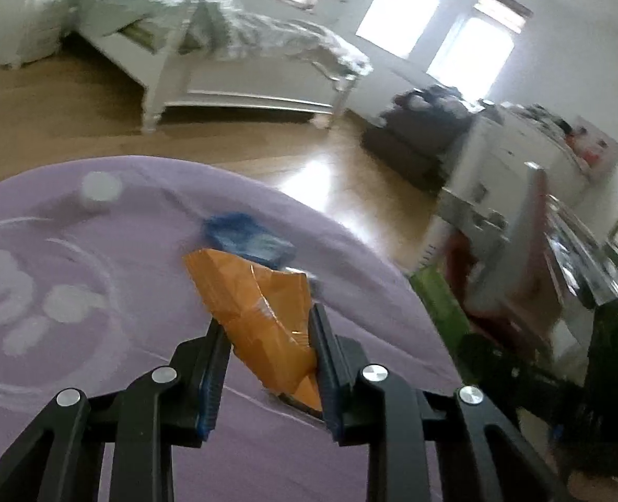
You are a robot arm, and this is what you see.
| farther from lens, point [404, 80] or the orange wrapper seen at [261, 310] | point [404, 80] |
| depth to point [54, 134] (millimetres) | 1028 |
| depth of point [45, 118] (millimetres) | 1060 |
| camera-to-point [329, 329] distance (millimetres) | 102 |
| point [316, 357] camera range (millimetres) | 98 |
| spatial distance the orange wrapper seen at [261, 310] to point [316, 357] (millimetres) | 23 |
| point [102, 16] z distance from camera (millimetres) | 1395 |
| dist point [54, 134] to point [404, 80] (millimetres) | 3318 |
